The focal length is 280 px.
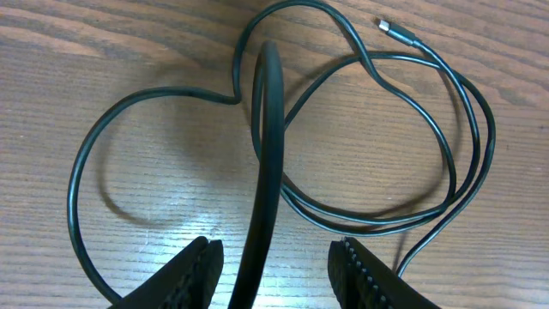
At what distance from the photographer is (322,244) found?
0.686 feet

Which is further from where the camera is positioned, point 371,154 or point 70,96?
point 371,154

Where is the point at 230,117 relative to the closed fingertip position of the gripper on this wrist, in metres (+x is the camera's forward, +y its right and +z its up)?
(0.096, -0.031, 0.060)

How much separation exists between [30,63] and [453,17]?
300 millimetres

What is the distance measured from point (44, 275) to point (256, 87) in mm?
182

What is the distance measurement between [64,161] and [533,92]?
14.40 inches

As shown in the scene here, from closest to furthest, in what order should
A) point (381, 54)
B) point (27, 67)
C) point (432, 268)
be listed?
point (27, 67) → point (381, 54) → point (432, 268)

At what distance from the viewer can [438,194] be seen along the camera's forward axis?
8.88 inches

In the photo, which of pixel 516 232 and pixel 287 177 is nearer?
pixel 287 177

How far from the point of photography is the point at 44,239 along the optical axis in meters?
0.173

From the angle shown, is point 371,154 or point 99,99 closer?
point 99,99

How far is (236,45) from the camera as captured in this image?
7.43 inches

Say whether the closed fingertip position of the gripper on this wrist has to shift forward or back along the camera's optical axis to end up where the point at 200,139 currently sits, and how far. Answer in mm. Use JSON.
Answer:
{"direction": "forward", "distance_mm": 93}

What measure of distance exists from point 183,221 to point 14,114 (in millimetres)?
120

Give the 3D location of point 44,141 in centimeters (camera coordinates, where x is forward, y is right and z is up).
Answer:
(17.1, -14.4, 0.9)

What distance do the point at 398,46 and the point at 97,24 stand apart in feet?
0.687

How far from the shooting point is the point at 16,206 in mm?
170

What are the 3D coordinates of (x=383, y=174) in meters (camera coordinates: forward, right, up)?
(0.215, 0.083, -0.015)

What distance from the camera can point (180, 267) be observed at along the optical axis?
2.73 inches

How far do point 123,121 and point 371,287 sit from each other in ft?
0.571

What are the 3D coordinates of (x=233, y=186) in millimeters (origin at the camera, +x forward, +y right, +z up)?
(194, -30, -22)

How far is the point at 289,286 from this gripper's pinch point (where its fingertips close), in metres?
0.128

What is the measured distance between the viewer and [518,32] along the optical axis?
0.760 feet

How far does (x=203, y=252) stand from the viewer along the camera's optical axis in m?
0.078

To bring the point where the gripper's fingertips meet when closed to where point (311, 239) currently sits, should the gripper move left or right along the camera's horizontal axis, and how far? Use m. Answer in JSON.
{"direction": "right", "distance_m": 0.027}

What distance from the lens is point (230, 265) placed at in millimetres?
196

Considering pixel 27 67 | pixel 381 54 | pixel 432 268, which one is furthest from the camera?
pixel 432 268
